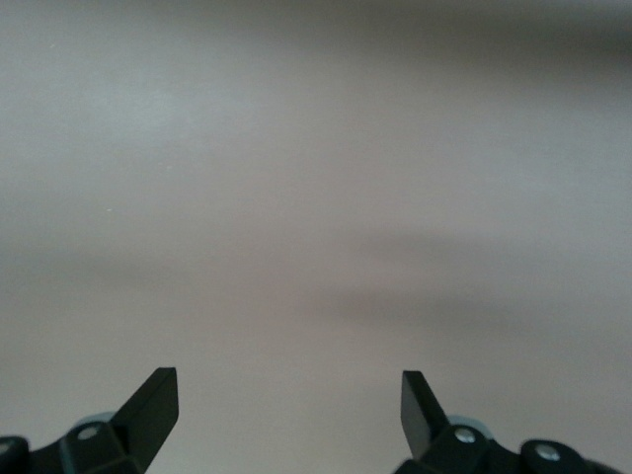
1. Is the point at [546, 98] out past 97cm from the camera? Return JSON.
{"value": false}
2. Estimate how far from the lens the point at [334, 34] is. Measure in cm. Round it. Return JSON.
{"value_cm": 46}
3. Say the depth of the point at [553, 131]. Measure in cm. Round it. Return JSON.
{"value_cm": 49}
